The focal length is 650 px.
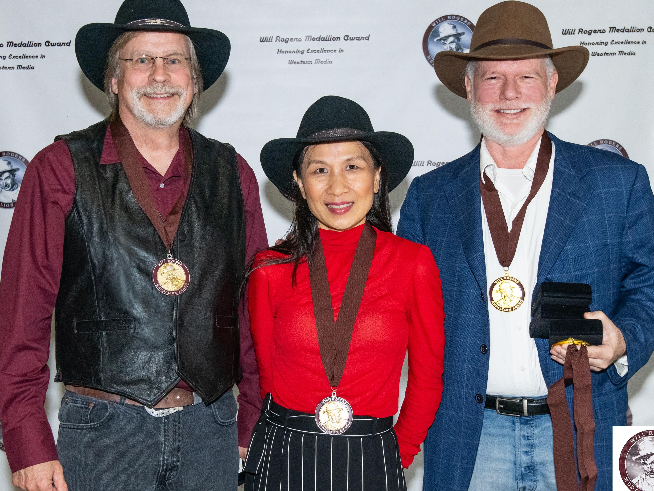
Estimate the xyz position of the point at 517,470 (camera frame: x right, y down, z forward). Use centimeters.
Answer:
(60, 71, 203)

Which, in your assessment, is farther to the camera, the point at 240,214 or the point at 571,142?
the point at 571,142

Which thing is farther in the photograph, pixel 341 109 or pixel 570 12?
pixel 570 12

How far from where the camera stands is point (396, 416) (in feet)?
12.5

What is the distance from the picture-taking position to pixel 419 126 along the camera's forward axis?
130 inches

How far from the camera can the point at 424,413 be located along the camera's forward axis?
80.2 inches

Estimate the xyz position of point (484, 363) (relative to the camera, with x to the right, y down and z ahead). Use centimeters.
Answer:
(49, 37, 203)

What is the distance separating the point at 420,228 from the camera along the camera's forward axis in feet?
7.59

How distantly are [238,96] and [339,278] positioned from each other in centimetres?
170

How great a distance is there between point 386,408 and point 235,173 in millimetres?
965

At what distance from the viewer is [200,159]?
2205 mm

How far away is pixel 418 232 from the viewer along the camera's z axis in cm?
231

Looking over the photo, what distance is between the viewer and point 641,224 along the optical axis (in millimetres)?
2092

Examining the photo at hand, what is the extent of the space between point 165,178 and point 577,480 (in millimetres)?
1605

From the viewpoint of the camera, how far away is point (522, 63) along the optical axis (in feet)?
7.22

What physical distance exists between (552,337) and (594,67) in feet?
6.21

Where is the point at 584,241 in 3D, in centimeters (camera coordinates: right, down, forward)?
(82, -1, 206)

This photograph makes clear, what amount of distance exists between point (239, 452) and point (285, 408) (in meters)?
0.51

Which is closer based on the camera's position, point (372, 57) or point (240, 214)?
point (240, 214)

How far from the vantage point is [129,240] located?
6.63 ft

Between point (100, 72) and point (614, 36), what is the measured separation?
2.45 metres
